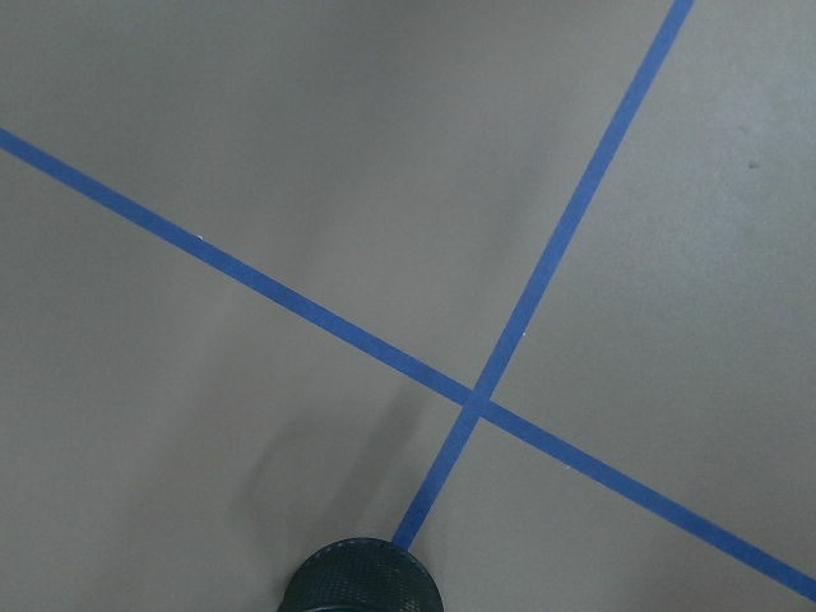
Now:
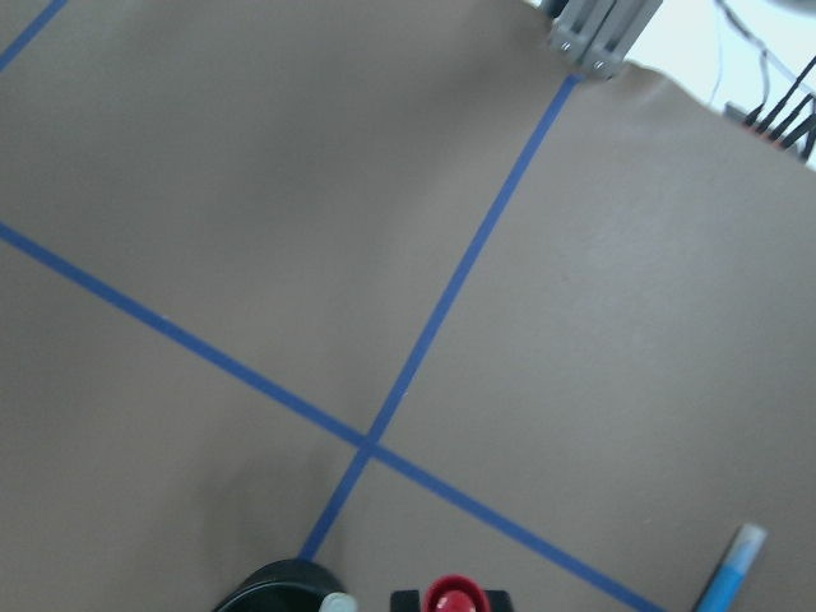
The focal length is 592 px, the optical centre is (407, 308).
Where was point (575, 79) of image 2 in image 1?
out of view
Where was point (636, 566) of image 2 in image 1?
out of view
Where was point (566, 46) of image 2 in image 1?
out of view
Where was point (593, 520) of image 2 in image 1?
[789, 502]
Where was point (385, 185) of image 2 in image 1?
[489, 38]
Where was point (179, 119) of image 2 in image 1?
out of view
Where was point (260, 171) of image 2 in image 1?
[316, 29]
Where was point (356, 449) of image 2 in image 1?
[460, 407]
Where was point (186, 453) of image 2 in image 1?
[242, 414]
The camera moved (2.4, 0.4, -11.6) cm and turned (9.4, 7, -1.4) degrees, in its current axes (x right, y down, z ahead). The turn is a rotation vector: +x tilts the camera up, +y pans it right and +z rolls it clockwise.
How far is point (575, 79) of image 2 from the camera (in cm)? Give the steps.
Match in image 1: out of view, so can't triangulate
Depth: about 51.8 cm
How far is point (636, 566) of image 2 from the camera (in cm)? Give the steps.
Match in image 1: out of view, so can't triangulate
Depth: about 41.8 cm
